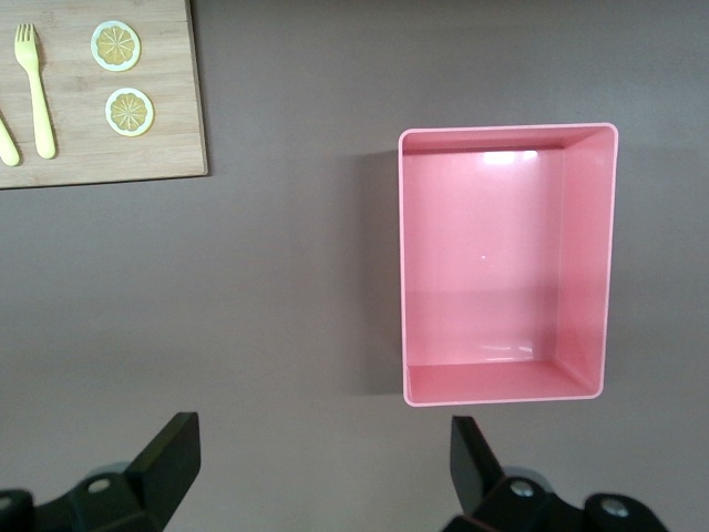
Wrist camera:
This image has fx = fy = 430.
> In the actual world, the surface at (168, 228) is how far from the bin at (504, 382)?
48.8 centimetres.
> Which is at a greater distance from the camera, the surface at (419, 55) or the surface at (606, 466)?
The surface at (606, 466).
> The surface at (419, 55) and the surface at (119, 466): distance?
71.4 centimetres.
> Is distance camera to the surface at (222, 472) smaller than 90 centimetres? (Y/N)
Y.
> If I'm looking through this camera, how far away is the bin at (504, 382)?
55.2 centimetres.
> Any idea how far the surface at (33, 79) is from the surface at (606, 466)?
95.0 centimetres.
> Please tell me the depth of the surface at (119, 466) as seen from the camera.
62.8 centimetres.
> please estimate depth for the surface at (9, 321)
59.3 centimetres.
